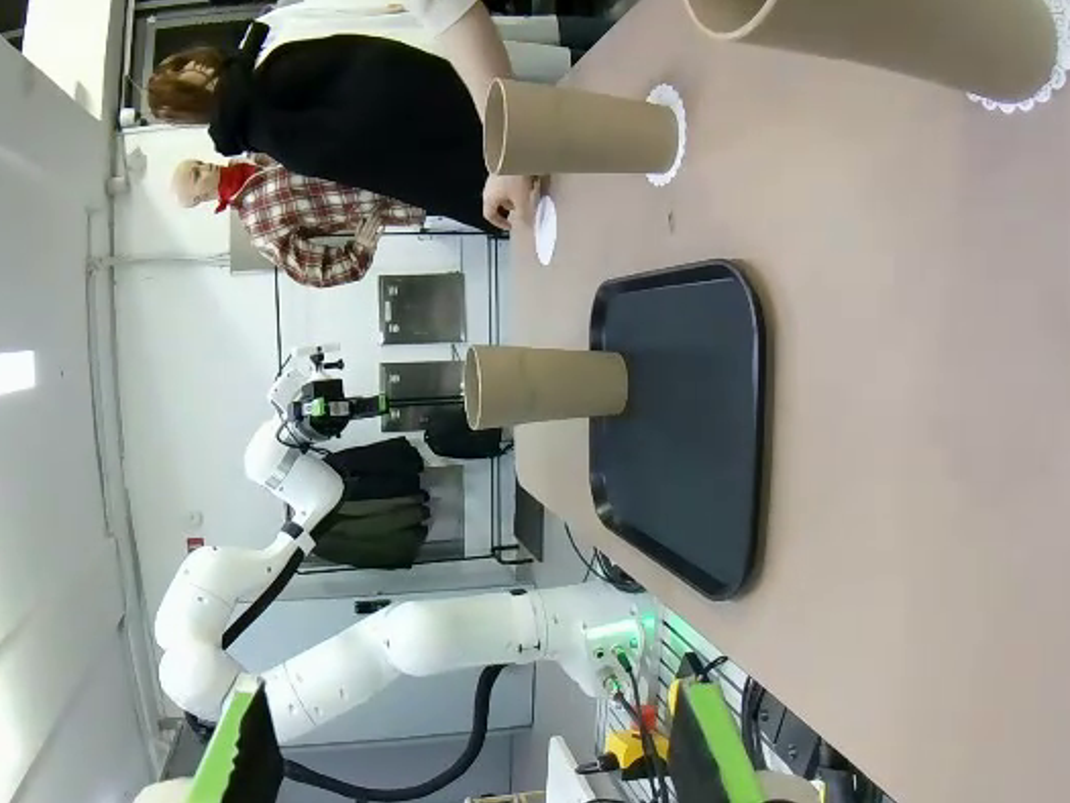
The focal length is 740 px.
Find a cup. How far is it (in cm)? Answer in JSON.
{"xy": [516, 384], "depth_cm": 68.5}
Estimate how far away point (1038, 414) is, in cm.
26.3
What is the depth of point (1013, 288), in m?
0.269
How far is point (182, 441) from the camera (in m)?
4.365
